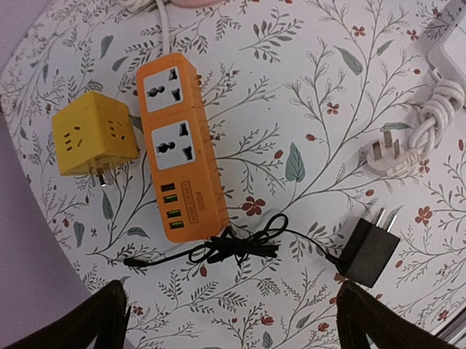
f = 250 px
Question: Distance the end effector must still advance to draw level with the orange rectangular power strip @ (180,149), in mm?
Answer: 120 mm

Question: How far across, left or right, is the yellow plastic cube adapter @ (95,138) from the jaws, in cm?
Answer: 10.9 cm to the left

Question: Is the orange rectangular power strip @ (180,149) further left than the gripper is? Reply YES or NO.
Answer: YES

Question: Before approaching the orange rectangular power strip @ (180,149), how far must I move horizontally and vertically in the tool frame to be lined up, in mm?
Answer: 41 mm to the left and 21 mm up

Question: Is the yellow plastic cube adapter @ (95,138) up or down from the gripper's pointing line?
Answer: up

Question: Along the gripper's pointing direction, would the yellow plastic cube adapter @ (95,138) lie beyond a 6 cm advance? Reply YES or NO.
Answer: YES

